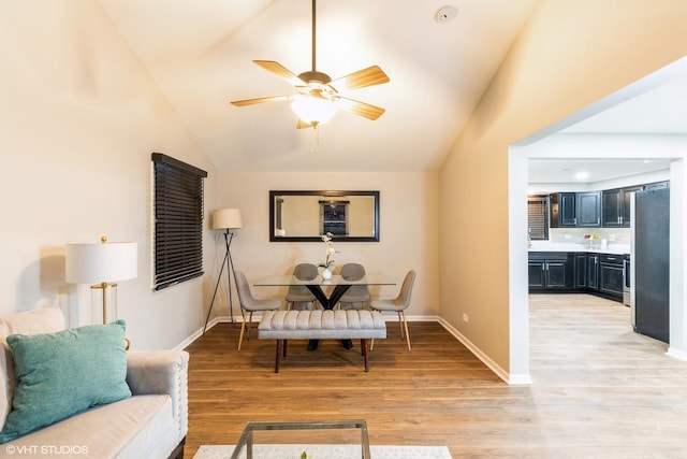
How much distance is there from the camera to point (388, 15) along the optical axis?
229 centimetres

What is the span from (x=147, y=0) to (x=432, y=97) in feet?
8.37

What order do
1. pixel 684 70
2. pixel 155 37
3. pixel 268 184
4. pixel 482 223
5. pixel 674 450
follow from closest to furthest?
1. pixel 684 70
2. pixel 674 450
3. pixel 155 37
4. pixel 482 223
5. pixel 268 184

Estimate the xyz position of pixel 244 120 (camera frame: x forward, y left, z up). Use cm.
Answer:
(338, 114, 124)

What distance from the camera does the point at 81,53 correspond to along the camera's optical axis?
2.05 m

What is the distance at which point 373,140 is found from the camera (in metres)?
3.75

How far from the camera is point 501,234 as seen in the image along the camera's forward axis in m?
2.71

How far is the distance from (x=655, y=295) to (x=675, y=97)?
2.44 m

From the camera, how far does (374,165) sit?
4.29 m

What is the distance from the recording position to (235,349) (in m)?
3.37

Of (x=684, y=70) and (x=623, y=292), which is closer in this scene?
(x=684, y=70)

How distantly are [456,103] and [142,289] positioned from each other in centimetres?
362

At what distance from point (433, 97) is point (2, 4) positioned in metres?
3.14

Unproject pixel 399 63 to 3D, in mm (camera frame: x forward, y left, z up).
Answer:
(2691, -514, 1508)

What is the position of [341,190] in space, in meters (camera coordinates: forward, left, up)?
(4.45, 0.02, 0.58)

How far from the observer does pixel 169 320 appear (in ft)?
10.2

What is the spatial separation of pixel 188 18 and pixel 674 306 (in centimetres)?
537

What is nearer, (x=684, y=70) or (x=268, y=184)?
(x=684, y=70)

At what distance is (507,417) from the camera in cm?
213

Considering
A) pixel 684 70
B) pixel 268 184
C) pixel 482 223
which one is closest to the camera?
pixel 684 70

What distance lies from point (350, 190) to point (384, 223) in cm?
71

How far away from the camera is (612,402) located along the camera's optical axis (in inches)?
90.8

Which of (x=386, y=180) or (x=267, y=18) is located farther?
(x=386, y=180)
